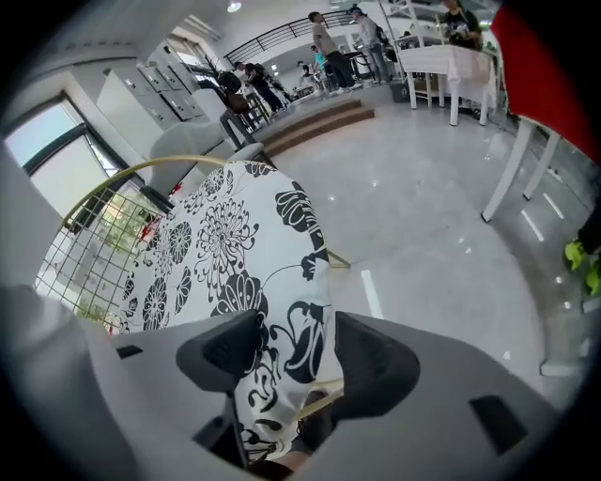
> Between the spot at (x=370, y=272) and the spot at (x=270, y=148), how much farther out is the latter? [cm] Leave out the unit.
107.7
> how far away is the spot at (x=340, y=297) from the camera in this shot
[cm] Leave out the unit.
48.7
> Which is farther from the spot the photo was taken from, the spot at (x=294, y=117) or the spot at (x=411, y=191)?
spot at (x=294, y=117)
